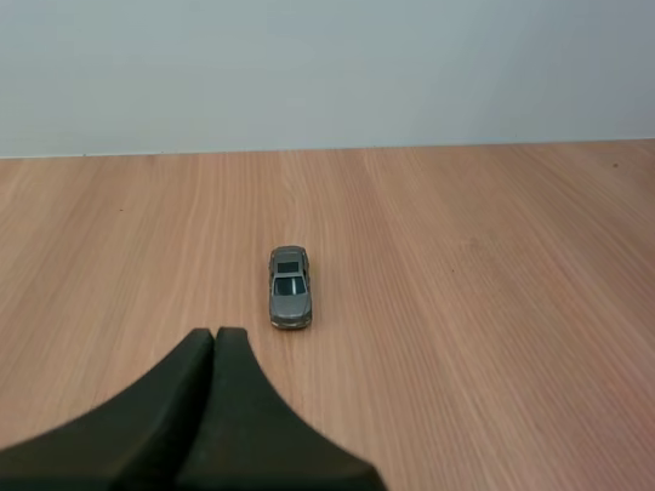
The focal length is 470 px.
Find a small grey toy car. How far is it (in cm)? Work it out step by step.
Location: (289, 263)
Edge pixels: (269, 287), (309, 287)
Span in the image = 309 - 269 = 40 px
Real span ≈ 2.5 cm
Distance = focal length × real span / span in the image = 470 × 2.5 / 40 = 29.4 cm
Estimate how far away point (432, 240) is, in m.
0.36
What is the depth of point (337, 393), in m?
0.25
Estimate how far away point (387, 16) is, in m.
0.41
